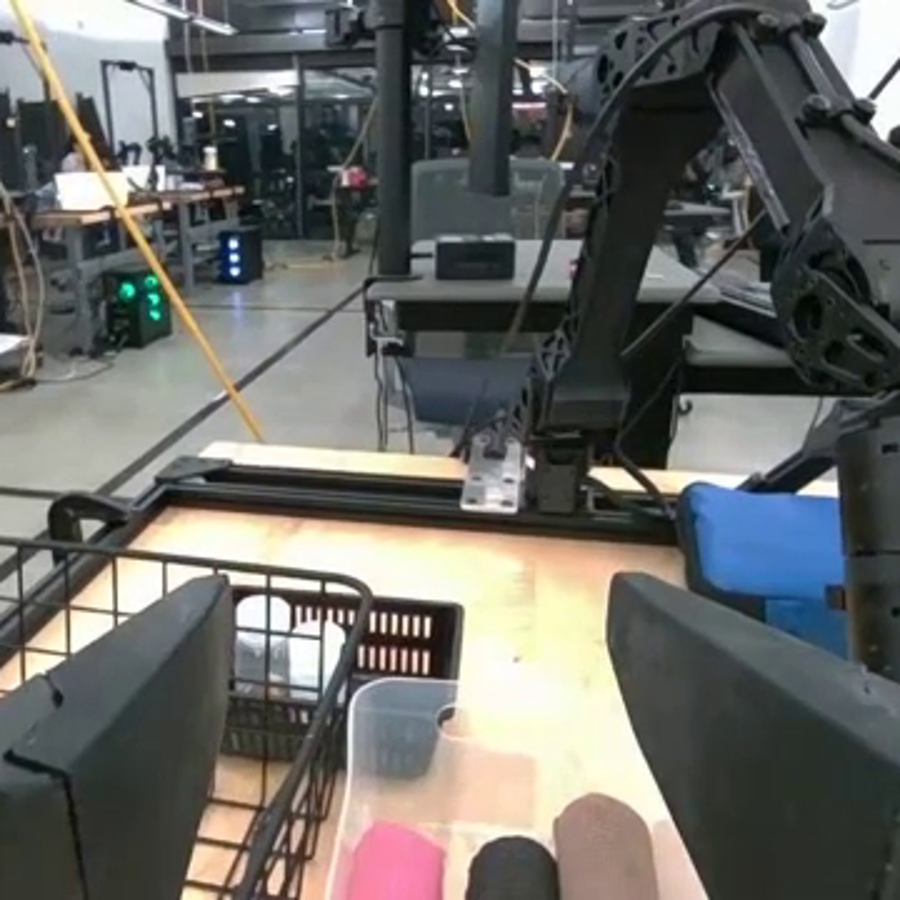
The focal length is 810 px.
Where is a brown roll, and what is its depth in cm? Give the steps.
Pixel: (601, 828)
Edge pixels: (558, 854), (650, 843)
Span in the image = √((650 - 558)² + (854 - 843)²) = 93 px
Actual span ≈ 3.8 cm
Depth = focal length · actual span / span in the image = 810 · 3.8 / 93 = 33.1 cm
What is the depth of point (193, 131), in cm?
541.7
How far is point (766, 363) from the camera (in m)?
1.091
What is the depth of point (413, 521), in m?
0.735
